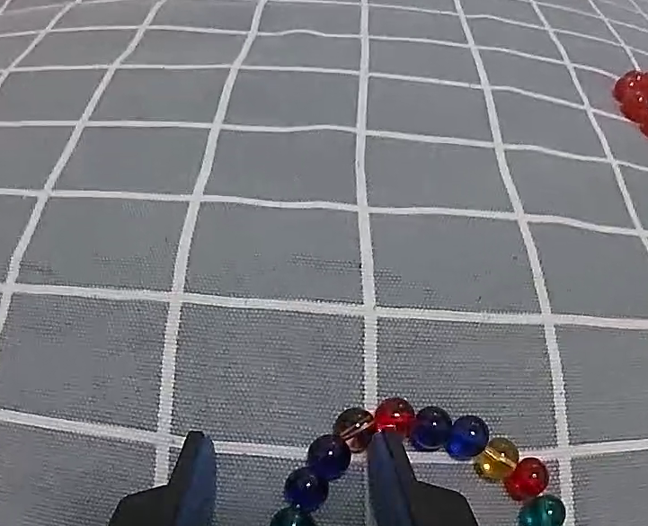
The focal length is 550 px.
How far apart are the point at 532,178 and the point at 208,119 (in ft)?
0.375

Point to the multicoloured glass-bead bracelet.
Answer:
[335, 448]

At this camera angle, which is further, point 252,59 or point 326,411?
point 252,59

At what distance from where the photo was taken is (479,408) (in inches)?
5.08

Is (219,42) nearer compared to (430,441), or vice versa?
(430,441)

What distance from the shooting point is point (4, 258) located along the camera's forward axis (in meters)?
0.144

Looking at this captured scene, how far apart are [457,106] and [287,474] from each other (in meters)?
0.150

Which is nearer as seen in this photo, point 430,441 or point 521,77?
point 430,441

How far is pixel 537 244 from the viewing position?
0.533 feet

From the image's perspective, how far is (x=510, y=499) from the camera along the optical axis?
116mm

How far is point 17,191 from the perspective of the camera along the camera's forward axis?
0.160m

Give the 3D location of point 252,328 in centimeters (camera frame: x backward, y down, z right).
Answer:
(-13.7, 1.6, -1.8)

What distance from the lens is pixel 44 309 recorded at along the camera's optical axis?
135 millimetres

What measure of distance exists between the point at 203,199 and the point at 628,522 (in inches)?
5.88

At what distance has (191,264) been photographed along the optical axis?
147mm

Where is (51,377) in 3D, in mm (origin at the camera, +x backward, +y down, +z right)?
(-125, 28, -68)

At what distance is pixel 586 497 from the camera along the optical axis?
0.117 metres

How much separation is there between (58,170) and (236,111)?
0.065m
